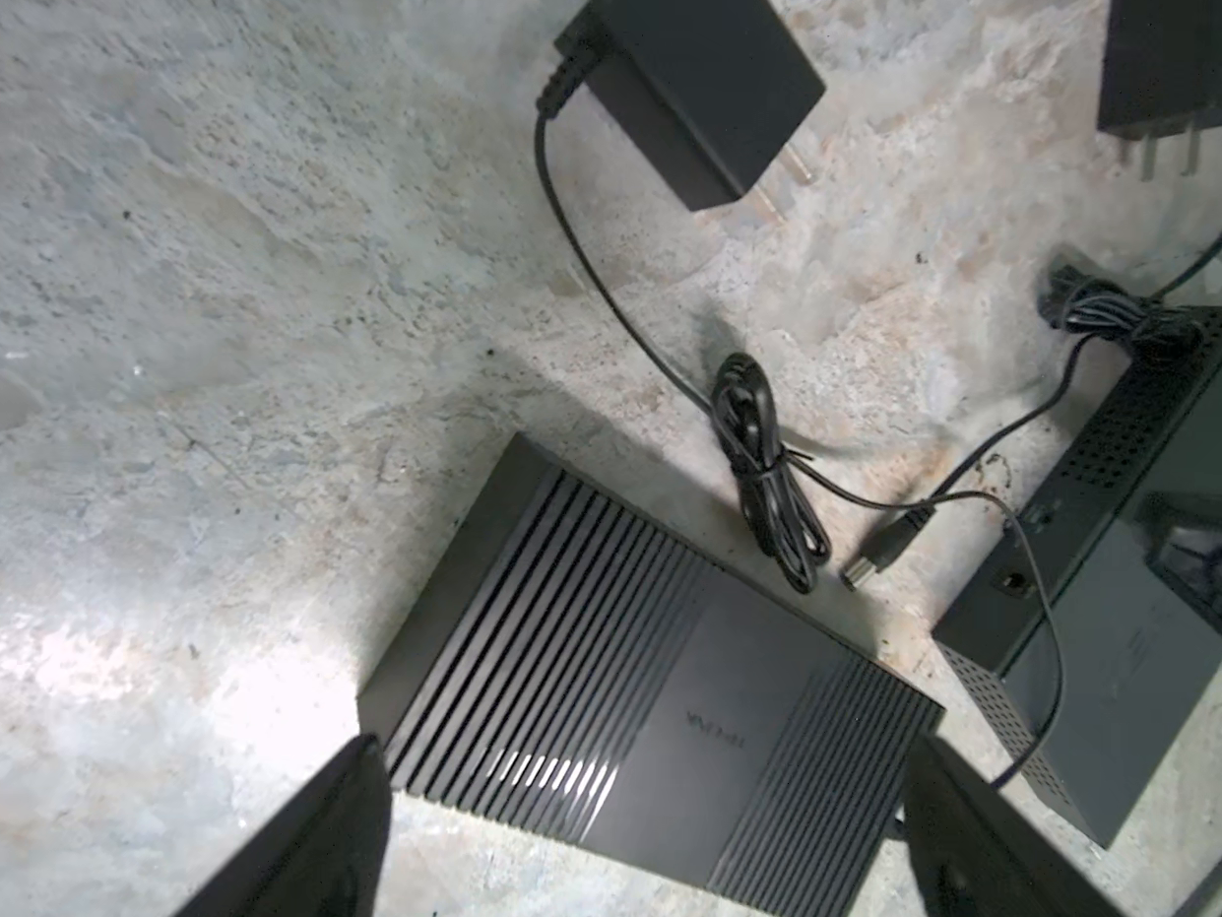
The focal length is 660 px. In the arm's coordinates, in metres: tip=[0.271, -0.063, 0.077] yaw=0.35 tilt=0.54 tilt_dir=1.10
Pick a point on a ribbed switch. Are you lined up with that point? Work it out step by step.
Ribbed switch: at (582, 596)
Spot straight below the gripper: (548, 630)
Error right in the picture ≈ 0.007 m
Error up in the picture ≈ 0.006 m
Picture right, in the arm's axes = (cos(yaw), sin(yaw)) = (cos(0.35), sin(0.35)) = (0.939, 0.343)
Picture up, in the arm's axes = (-sin(yaw), cos(yaw)) = (-0.343, 0.939)
Move = error right × picture right + error up × picture up = 0.007 × (0.939, 0.343) + 0.006 × (-0.343, 0.939) = (0.005, 0.008) m
Goal = tip + move = (0.271, -0.063) + (0.005, 0.008) = (0.276, -0.055) m
Distance to move = √(0.005² + 0.008²) = 0.009 m
Lined up (within 0.02 m)? 0.009 < 0.02, so yes
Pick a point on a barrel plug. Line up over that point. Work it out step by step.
Barrel plug: at (875, 570)
Spot straight below the gripper: (548, 630)
Error right in the picture ≈ 0.108 m
Error up in the picture ≈ -0.012 m (as if seen from straight overhead; perspective puts the point's pixel above the landing spot)
Picture right, in the arm's axes = (cos(yaw), sin(yaw)) = (cos(0.35), sin(0.35)) = (0.939, 0.343)
Picture up, in the arm's axes = (-sin(yaw), cos(yaw)) = (-0.343, 0.939)
Move = error right × picture right + error up × picture up = 0.108 × (0.939, 0.343) + (-0.012) × (-0.343, 0.939) = (0.106, 0.026) m
Goal = tip + move = (0.271, -0.063) + (0.106, 0.026) = (0.377, -0.037) m
Distance to move = √(0.106² + 0.026²) = 0.109 m
Lined up before the move (within 0.02 m)? 0.109 ≥ 0.02, so no
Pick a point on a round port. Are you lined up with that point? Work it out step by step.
Round port: at (1015, 583)
Spot straight below the gripper: (548, 630)
Error right in the picture ≈ 0.160 m
Error up in the picture ≈ -0.021 m (as if seen from straight overhead; perspective puts the point's pixel above the landing spot)
Picture right, in the arm's axes = (cos(yaw), sin(yaw)) = (cos(0.35), sin(0.35)) = (0.939, 0.343)
Picture up, in the arm's axes = (-sin(yaw), cos(yaw)) = (-0.343, 0.939)
Move = error right × picture right + error up × picture up = 0.160 × (0.939, 0.343) + (-0.021) × (-0.343, 0.939) = (0.157, 0.035) m
Goal = tip + move = (0.271, -0.063) + (0.157, 0.035) = (0.428, -0.028) m
Distance to move = √(0.157² + 0.035²) = 0.161 m
Lined up (within 0.02 m)? 0.161 ≥ 0.02, so no
